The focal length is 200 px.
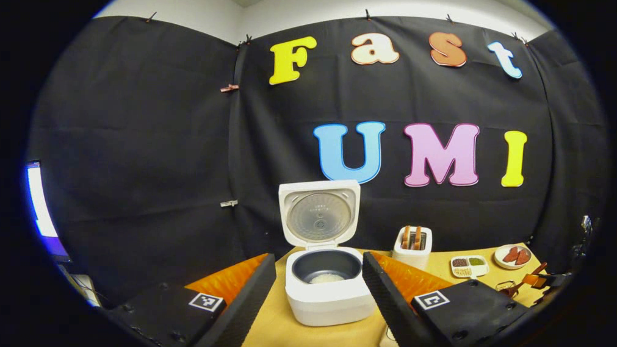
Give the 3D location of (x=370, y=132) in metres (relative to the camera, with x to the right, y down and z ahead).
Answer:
(0.267, -0.204, 0.800)

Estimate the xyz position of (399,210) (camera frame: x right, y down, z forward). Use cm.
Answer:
(40.2, 19.1, 78.7)

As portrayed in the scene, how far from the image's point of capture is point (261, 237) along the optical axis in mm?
1074

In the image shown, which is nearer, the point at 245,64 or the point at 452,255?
the point at 452,255

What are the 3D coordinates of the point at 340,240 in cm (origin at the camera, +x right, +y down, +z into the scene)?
(10.5, 25.2, 60.3)

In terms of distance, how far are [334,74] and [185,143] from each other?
0.81 metres

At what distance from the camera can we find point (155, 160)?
66.6cm

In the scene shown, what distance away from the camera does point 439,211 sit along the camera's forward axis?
0.72 m

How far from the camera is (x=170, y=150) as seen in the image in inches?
28.89

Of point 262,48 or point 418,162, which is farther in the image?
point 262,48

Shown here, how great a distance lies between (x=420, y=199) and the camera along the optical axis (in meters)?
0.75

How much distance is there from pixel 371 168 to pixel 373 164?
0.86 inches

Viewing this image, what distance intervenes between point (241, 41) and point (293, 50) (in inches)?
19.56

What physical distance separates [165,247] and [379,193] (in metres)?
1.03

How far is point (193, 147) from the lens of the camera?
2.754 ft

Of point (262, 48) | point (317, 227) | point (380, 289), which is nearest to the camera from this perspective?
point (380, 289)

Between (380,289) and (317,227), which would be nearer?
(380,289)

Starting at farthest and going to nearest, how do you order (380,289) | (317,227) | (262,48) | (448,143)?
1. (262,48)
2. (448,143)
3. (317,227)
4. (380,289)

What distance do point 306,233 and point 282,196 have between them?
0.17m

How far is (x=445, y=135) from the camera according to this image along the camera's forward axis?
67.7cm

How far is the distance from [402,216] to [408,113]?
1.711 ft

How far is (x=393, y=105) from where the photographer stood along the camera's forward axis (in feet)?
2.45

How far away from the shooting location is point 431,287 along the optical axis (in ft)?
0.25
